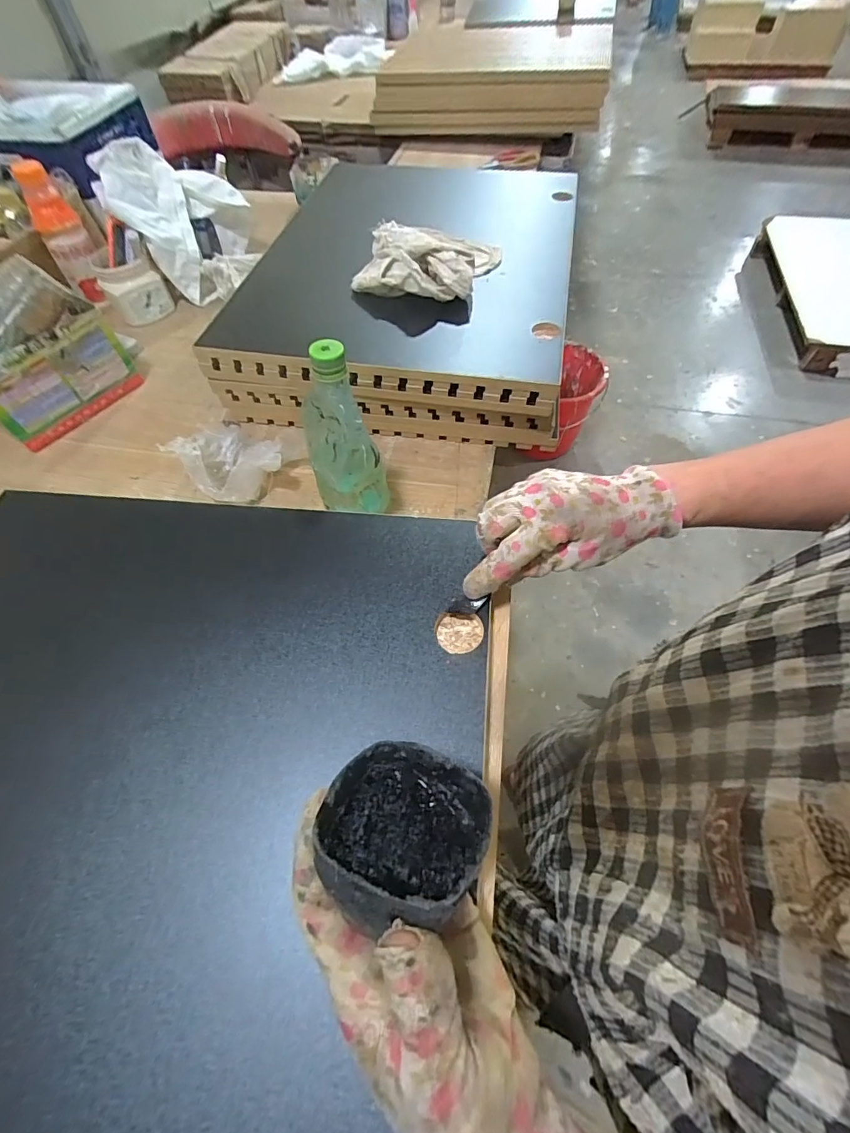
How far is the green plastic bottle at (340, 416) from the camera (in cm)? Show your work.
Edge pixels: (316, 341), (366, 514)
Physical span ≈ 18.1 cm
Apparent span = sqrt((366 - 316)^2 + (514 - 341)^2) = 180 px
Focal length ≈ 450 px
Depth = focal length * physical span / apparent span = 450 * 18.1 / 180 = 45.3 cm
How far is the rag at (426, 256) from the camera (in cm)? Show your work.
Edge pixels: (372, 237), (500, 264)
Physical span ≈ 17.7 cm
Apparent span = sqrt((500 - 372)^2 + (264 - 237)^2) = 131 px
Depth = focal length * physical span / apparent span = 450 * 17.7 / 131 = 60.8 cm
